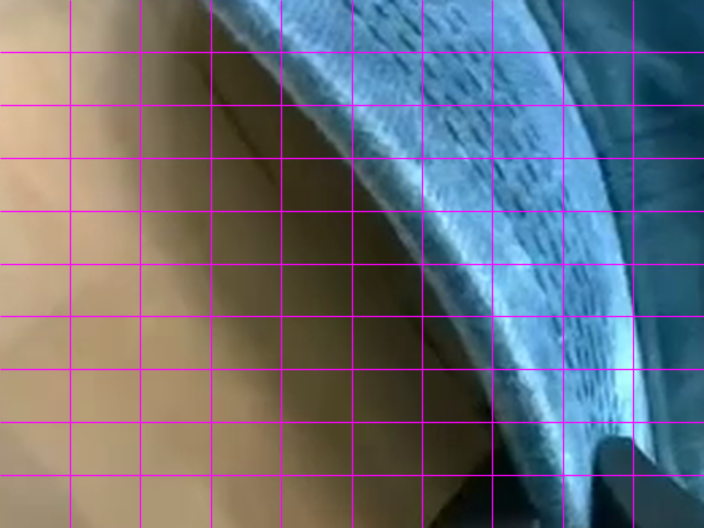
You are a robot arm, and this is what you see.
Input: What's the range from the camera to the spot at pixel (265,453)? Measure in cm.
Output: 13.8 cm.
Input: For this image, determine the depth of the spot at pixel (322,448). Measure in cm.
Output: 14.4 cm.
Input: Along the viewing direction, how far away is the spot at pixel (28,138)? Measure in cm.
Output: 12.9 cm.
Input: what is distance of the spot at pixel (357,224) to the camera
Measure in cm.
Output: 15.6 cm.
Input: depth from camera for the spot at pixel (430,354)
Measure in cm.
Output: 15.9 cm.
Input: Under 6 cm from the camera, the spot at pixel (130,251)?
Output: No.
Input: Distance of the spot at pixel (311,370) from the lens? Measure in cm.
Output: 14.5 cm.
